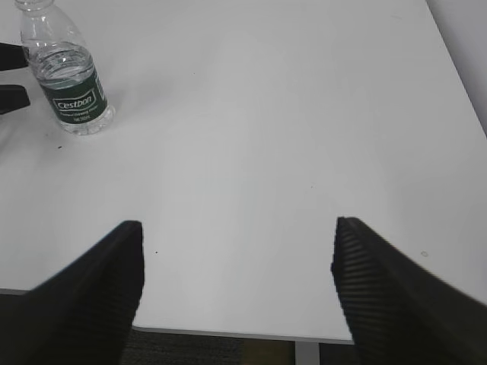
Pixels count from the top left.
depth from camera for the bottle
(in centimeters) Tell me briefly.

The bottle lies at roughly 36.3 centimeters from the camera.

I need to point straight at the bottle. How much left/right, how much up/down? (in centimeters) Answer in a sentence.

Aiming the tool tip at the bottle without moving forward requires 17.0 centimeters left and 1.8 centimeters up.

